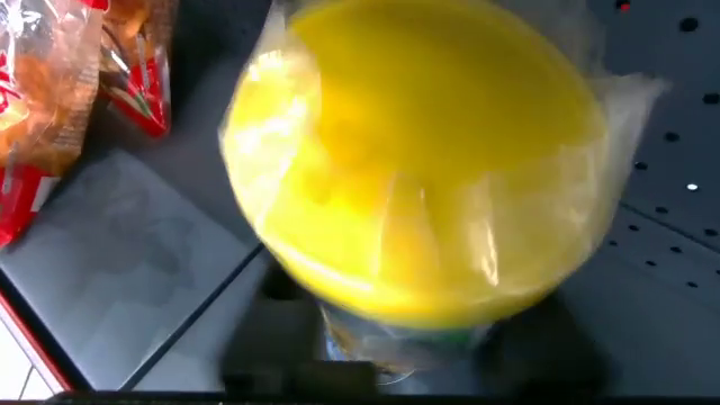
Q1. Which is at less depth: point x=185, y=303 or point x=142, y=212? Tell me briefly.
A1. Point x=185, y=303, I think.

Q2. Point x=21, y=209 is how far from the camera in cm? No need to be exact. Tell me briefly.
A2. 30cm from the camera.

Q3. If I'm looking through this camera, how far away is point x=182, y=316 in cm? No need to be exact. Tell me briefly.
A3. Roughly 26cm from the viewpoint.

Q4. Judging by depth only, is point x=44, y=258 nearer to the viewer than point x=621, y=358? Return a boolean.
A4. False

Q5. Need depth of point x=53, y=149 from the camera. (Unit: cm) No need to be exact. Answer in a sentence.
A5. That's 31cm.

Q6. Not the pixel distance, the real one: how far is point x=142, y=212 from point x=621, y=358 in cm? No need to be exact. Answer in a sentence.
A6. The distance is about 36cm.

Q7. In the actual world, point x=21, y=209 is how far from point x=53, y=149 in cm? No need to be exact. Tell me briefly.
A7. Just about 5cm.

